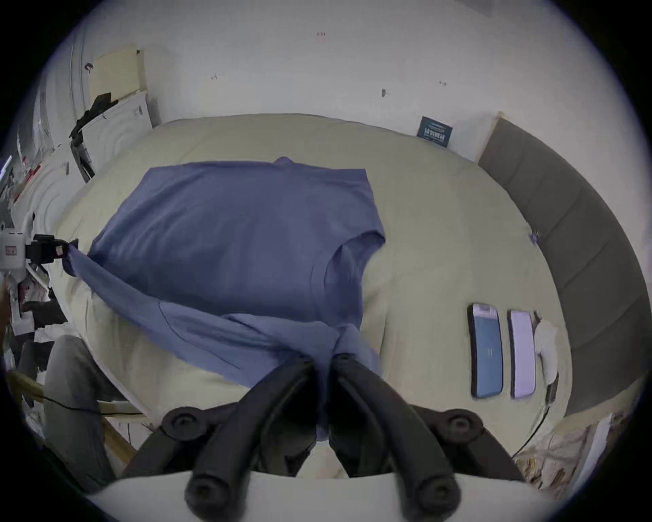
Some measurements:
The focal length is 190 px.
<question>distance camera the point at <254, 245>
(Unit: cm)</question>
<answer>26.2 cm</answer>
<question>What depth does the camera see the point at <206, 387> at in cm?</question>
<answer>16.1 cm</answer>
<question>How much larger is the depth of the point at <275, 130> than that of the point at <364, 282> in cm?</question>
<answer>33.1 cm</answer>
<question>In this picture, how far from the camera is the point at <241, 103> in cm?</question>
<answer>79.4 cm</answer>
<question>What is the distance between the camera and the point at <281, 234> in cm?</question>
<answer>28.6 cm</answer>
<question>Give an estimate of the distance between the point at <254, 245> and the point at <206, 387>. (Unit: cm)</question>
<answer>19.8 cm</answer>
<question>How far into the scene is the point at <211, 273>, counting from the camera in cm?</question>
<answer>22.9 cm</answer>
<question>What is the distance between the point at <241, 103> and the point at <275, 130>, measured point to point in cm?</question>
<answer>55.7 cm</answer>
